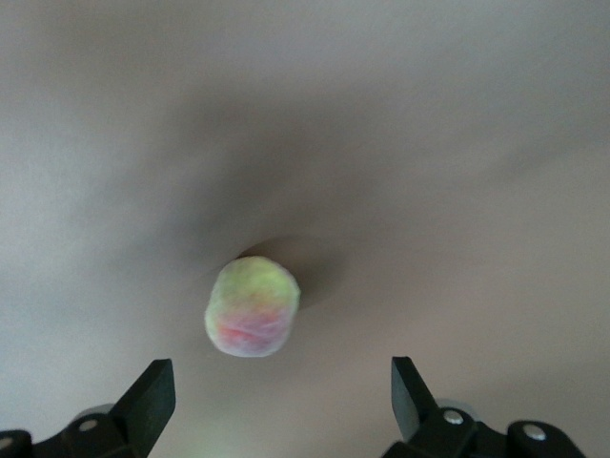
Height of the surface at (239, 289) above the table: 0.049 m
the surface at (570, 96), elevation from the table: 0.000 m
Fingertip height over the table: 0.150 m
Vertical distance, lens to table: 0.264 m
